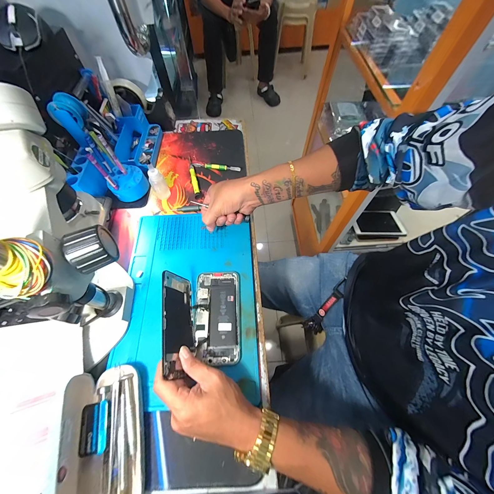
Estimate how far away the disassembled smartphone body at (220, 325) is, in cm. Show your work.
Opposite edges: (217, 272), (218, 367)
Real span across the view ≈ 15.9 cm
Span in pixels = √((218 - 217)² + (367 - 272)²) = 95 px
Focal length ≈ 220 px
Depth = focal length · real span / span in pixels = 220 · 15.9 / 95 = 36.8 cm
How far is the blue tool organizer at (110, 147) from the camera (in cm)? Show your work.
Opposite edges: (60, 92), (142, 199)
Real span across the view ≈ 28.9 cm
Span in pixels = √((142 - 60)² + (199 - 92)²) = 135 px
Depth = focal length · real span / span in pixels = 220 · 28.9 / 135 = 47.1 cm
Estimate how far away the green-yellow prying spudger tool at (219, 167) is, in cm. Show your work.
Opposite edges: (191, 164), (241, 169)
Real span across the view ≈ 12.0 cm
Span in pixels = √((241 - 191)² + (169 - 164)²) = 50 px
Depth = focal length · real span / span in pixels = 220 · 12.0 / 50 = 52.8 cm
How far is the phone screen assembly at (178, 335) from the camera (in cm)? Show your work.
Opposite edges: (177, 275), (176, 379)
Real span across the view ≈ 15.5 cm
Span in pixels = √((177 - 176)² + (379 - 275)²) = 104 px
Depth = focal length · real span / span in pixels = 220 · 15.5 / 104 = 32.8 cm
